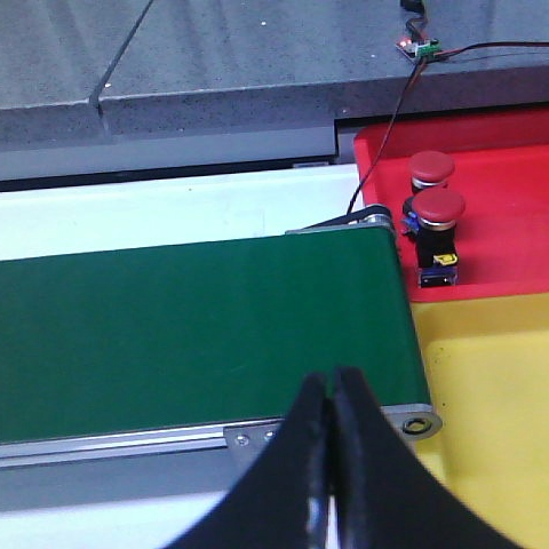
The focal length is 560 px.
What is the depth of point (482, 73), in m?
0.526
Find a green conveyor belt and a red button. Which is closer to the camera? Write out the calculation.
Green conveyor belt: at (188, 334), depth ≈ 34.3 cm
Red button: at (431, 166), depth ≈ 44.4 cm
Comparison: 34.3 < 44.4
Closer to the camera: green conveyor belt
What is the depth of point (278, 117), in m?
0.547
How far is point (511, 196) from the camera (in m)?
0.532
